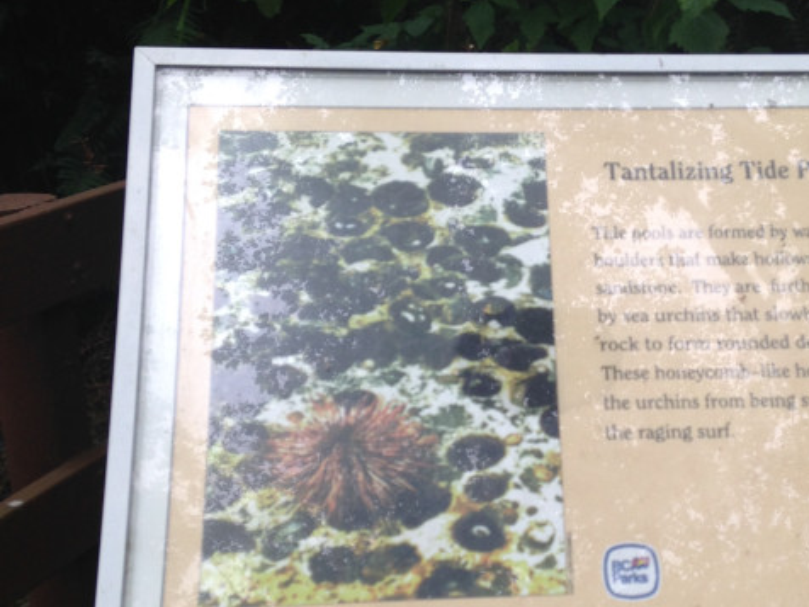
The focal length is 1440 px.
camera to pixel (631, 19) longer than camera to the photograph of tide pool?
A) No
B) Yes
B
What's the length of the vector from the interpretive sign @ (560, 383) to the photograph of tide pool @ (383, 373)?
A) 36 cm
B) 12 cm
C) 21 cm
B
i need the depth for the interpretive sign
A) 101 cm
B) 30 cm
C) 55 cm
A
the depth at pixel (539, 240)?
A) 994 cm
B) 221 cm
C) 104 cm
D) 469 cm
C
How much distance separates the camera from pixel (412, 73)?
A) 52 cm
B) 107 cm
B
